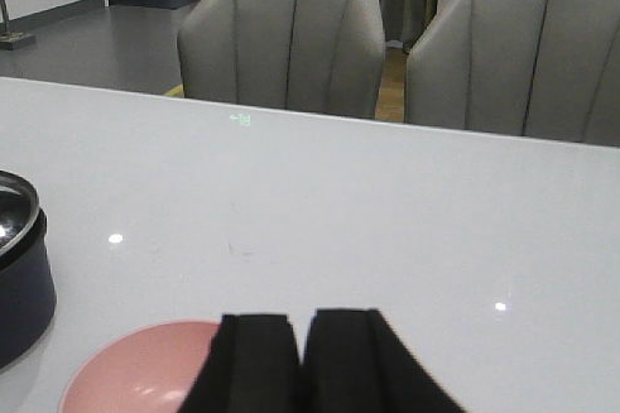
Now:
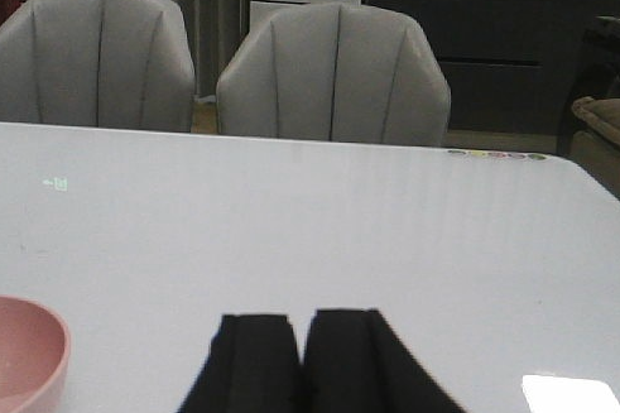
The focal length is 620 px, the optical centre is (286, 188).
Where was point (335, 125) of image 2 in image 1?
[532, 104]
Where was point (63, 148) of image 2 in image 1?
[262, 135]
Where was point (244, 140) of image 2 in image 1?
[435, 132]
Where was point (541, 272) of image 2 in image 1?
out of view
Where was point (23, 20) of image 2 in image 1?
out of view
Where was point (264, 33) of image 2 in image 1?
[462, 1]
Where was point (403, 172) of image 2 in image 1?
[614, 184]
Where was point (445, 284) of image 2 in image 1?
out of view
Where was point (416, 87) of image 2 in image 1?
out of view
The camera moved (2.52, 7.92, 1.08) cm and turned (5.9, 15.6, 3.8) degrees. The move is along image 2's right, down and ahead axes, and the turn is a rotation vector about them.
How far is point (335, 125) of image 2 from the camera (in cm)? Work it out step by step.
Same point in image 1: (532, 104)
Lens distortion: small
Without the rotation = (532, 104) rotated by (-5.9, -15.6, -3.8) degrees = (347, 162)
Shift in y = 162 - 125 = 37 px
Pixels from centre = 162 - 188 = -26 px
Depth = (focal length * move down - pixels from centre * move ahead) / shift = (620 * 7.92 - (-26) * 1.08) / 37 = (4910.4 - (-28.08)) / 37 = 4938.48 / 37 = 133.5 cm
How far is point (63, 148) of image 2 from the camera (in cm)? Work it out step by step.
Same point in image 1: (262, 135)
Lens distortion: small
Without the rotation = (262, 135) rotated by (-5.9, -15.6, -3.8) degrees = (86, 206)
Shift in y = 206 - 148 = 58 px
Pixels from centre = 206 - 188 = 18 px
Depth = (focal length * move down - pixels from centre * move ahead) / shift = (620 * 7.92 - 18 * 1.08) / 58 = (4910.4 - 19.44) / 58 = 4890.96 / 58 = 84.3 cm
